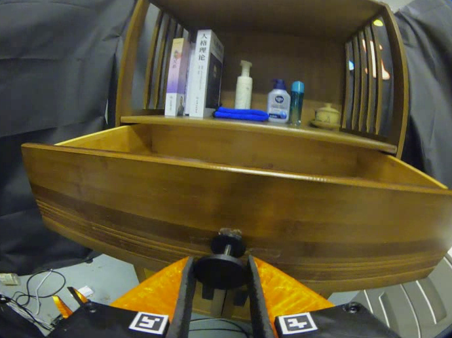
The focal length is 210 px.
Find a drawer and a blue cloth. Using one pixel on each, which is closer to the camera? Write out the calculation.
Drawer: pixel (341, 215), depth ≈ 14.0 cm
Blue cloth: pixel (242, 114), depth ≈ 51.4 cm
Depths: 14.0 < 51.4
Answer: drawer
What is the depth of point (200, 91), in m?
0.469
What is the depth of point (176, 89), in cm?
47.2
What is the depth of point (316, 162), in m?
0.420
